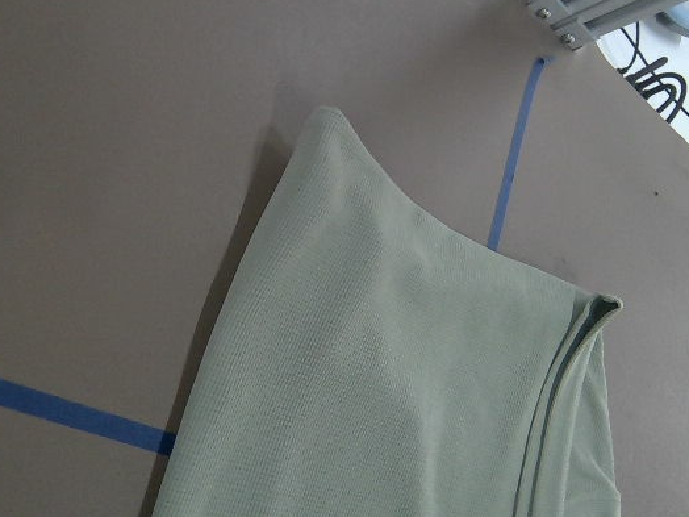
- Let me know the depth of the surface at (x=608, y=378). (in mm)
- 491mm
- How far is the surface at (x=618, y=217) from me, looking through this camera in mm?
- 524mm
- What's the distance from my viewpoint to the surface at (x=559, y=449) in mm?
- 439mm
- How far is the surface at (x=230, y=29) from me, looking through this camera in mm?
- 317mm
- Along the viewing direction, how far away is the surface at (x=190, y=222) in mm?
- 294mm
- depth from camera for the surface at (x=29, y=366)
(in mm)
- 247mm
